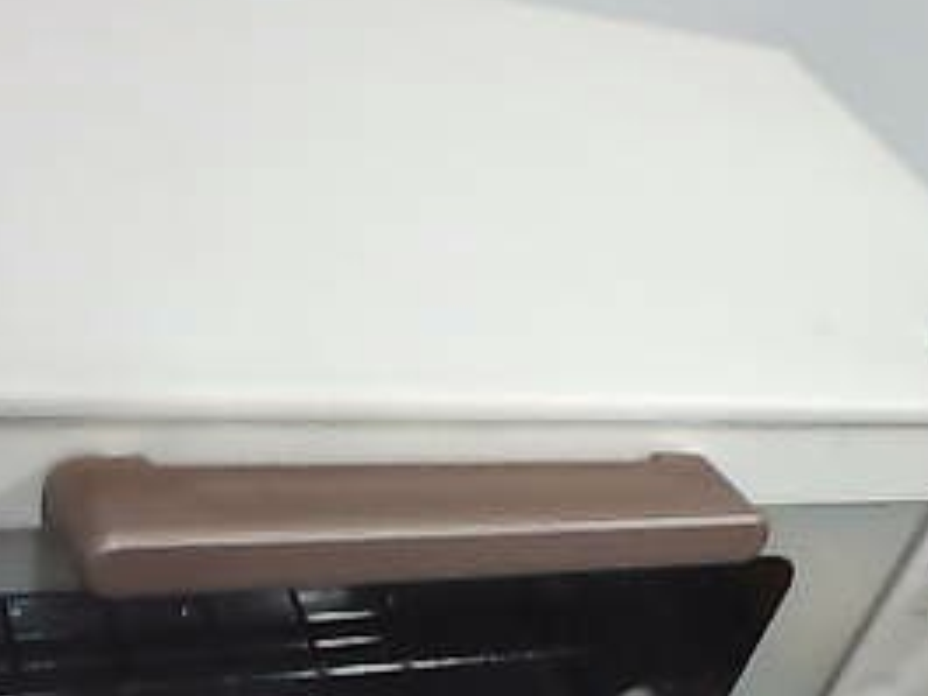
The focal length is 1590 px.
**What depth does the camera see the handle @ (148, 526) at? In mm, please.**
roughly 249 millimeters

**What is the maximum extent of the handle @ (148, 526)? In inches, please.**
roughly 5.2 inches

